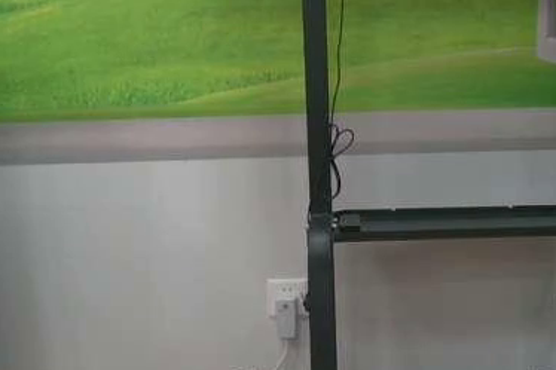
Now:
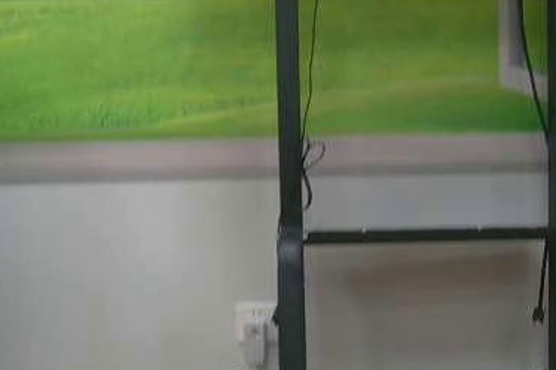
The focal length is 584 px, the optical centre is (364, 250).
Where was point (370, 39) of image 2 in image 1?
[401, 8]
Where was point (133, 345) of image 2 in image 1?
[170, 318]
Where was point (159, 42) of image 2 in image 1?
[183, 15]
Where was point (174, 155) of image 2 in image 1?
[202, 133]
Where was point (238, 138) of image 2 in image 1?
[266, 115]
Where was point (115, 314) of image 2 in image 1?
[151, 288]
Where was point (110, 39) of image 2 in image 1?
[133, 13]
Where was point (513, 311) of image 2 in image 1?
[541, 287]
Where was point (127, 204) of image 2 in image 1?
[158, 182]
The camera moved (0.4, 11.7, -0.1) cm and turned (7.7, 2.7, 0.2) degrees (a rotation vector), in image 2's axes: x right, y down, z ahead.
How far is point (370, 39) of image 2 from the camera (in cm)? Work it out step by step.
Match in image 1: (401, 8)
Lens distortion: small
With the camera's turn undone = (401, 8) rotated by (-7.7, -2.7, -0.2) degrees = (372, 96)
Parallax in y = 96 − 39 = 57 px
Pixels from centre = 96 − 250 = -154 px
Depth = (focal length × move down − pixels from centre × move ahead) / parallax = (584 × 11.7 − (-154) × (-0.1)) / 57 = (6832.8 − 15.4) / 57 = 6817.4 / 57 = 119.6 cm
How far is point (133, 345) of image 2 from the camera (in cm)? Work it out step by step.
Match in image 1: (170, 318)
Lens distortion: small
With the camera's turn undone = (170, 318) rotated by (-7.7, -2.7, -0.2) degrees = (134, 402)
Parallax in y = 402 − 345 = 57 px
Pixels from centre = 402 − 250 = 152 px
Depth = (focal length × move down − pixels from centre × move ahead) / parallax = (584 × 11.7 − 152 × (-0.1)) / 57 = (6832.8 − (-15.2)) / 57 = 6848 / 57 = 120.1 cm
